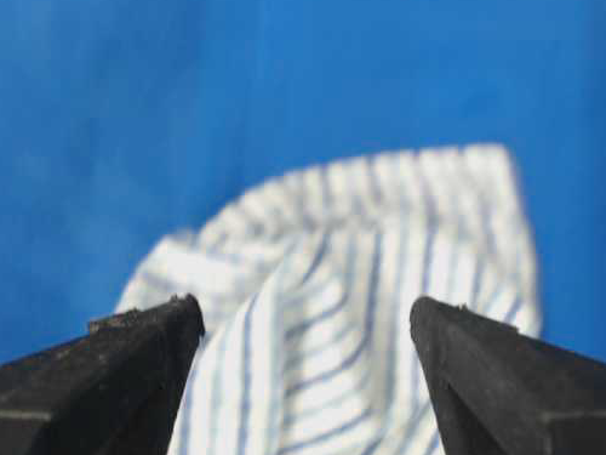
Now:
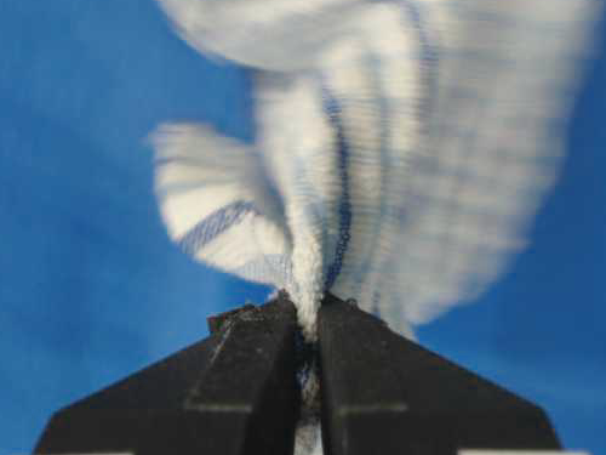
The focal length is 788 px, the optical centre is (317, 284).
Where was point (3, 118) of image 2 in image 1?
[15, 285]
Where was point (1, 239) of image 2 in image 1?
hidden
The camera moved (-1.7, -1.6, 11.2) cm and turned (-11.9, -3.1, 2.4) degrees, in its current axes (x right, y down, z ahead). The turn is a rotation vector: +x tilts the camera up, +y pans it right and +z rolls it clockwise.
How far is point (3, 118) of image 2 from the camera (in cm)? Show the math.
Same point in image 1: (15, 285)
Lens distortion: small
Corrected for the turn = (15, 285) rotated by (11.9, 3.1, -2.4) degrees = (55, 133)
Disparity in x = 55 - 3 = 52 px
Pixels from centre = 55 - 317 = -262 px
Depth = (focal length * move right - pixels from centre * move ahead) / disparity = (788 * (-1.7) - (-262) * 11.2) / 52 = (-1339.6 - (-2934.4)) / 52 = 1594.8 / 52 = 30.7 cm
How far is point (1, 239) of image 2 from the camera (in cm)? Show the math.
Same point in image 1: hidden, so can't triangulate
Depth by eye ~ 31.2 cm
